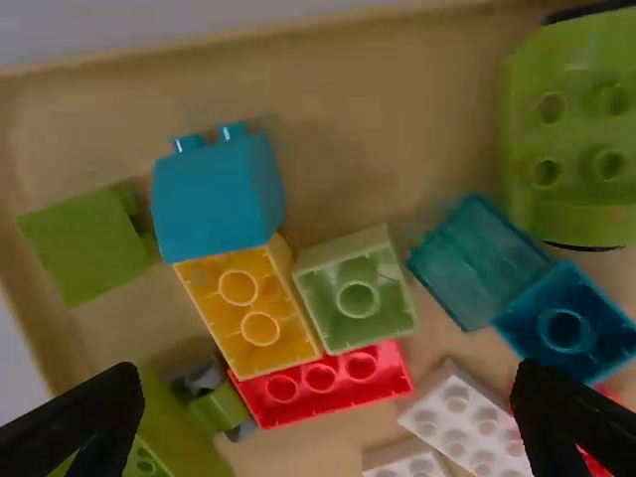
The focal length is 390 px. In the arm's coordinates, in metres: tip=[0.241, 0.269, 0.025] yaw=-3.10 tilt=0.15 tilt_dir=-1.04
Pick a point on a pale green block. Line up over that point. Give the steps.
Pale green block: at (358, 292)
Where the gripper would land: (335, 311)
Offset right in the picture ≈ 0.007 m
Offset up in the picture ≈ 0.006 m
Picture right, in the arm's axes = (cos(yaw), sin(yaw)) = (cos(-3.10), sin(-3.10)) = (-0.999, -0.042)
Picture up, in the arm's axes = (-sin(yaw), cos(yaw)) = (0.042, -0.999)
Move = offset right × picture right + offset up × picture up = 0.007 × (-0.999, -0.042) + 0.006 × (0.042, -0.999) = (-0.007, -0.006) m
Goal = tip + move = (0.241, 0.269) + (-0.007, -0.006) = (0.234, 0.263) m
Length of the move = √((-0.007)² + (-0.006)²) = 0.009 m
Lined up before moving (within 0.02 m)? 0.009 < 0.02, so yes
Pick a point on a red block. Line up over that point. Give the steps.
Red block: at (323, 382)
Where the gripper would land: (335, 311)
Offset right in the picture ≈ -0.006 m
Offset up in the picture ≈ -0.039 m
Picture right, in the arm's axes = (cos(yaw), sin(yaw)) = (cos(-3.10), sin(-3.10)) = (-0.999, -0.042)
Picture up, in the arm's axes = (-sin(yaw), cos(yaw)) = (0.042, -0.999)
Move = offset right × picture right + offset up × picture up = -0.006 × (-0.999, -0.042) + (-0.039) × (0.042, -0.999) = (0.004, 0.039) m
Goal = tip + move = (0.241, 0.269) + (0.004, 0.039) = (0.245, 0.308) m
Length of the move = √(0.004² + 0.039²) = 0.039 m
Lined up before moving (within 0.02 m)? 0.039 ≥ 0.02, so no
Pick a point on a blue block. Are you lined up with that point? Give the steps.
Blue block: at (214, 199)
Where the gripper would land: (335, 311)
Offset right in the picture ≈ -0.034 m
Offset up in the picture ≈ 0.039 m
Picture right, in the arm's axes = (cos(yaw), sin(yaw)) = (cos(-3.10), sin(-3.10)) = (-0.999, -0.042)
Picture up, in the arm's axes = (-sin(yaw), cos(yaw)) = (0.042, -0.999)
Move = offset right × picture right + offset up × picture up = -0.034 × (-0.999, -0.042) + 0.039 × (0.042, -0.999) = (0.036, -0.038) m
Goal = tip + move = (0.241, 0.269) + (0.036, -0.038) = (0.277, 0.231) m
Length of the move = √(0.036² + (-0.038)²) = 0.052 m
Lined up (within 0.02 m)? 0.052 ≥ 0.02, so no
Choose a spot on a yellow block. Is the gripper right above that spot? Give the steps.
Yellow block: at (239, 303)
Where the gripper would land: (335, 311)
Offset right in the picture ≈ -0.032 m
Offset up in the picture ≈ 0.003 m
Picture right, in the arm's axes = (cos(yaw), sin(yaw)) = (cos(-3.10), sin(-3.10)) = (-0.999, -0.042)
Picture up, in the arm's axes = (-sin(yaw), cos(yaw)) = (0.042, -0.999)
Move = offset right × picture right + offset up × picture up = -0.032 × (-0.999, -0.042) + 0.003 × (0.042, -0.999) = (0.032, -0.002) m
Goal = tip + move = (0.241, 0.269) + (0.032, -0.002) = (0.273, 0.267) m
Length of the move = √(0.032² + (-0.002)²) = 0.032 m
Lined up (within 0.02 m)? 0.032 ≥ 0.02, so no
